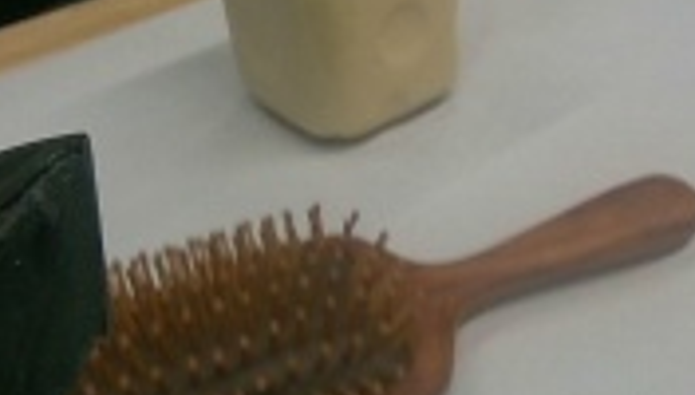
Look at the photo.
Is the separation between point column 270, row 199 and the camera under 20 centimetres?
no
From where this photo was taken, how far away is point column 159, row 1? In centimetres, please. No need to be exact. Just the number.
55
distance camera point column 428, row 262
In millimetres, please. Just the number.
312
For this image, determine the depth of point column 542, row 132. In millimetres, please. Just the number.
369
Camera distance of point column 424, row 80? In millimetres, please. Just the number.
374
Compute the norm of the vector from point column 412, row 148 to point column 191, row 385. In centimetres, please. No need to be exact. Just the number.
16
